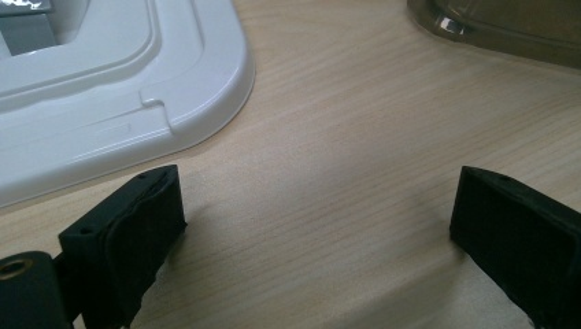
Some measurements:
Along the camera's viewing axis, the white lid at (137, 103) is eleven centimetres out.
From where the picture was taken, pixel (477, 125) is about twelve centimetres away.
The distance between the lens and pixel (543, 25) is fourteen centimetres.
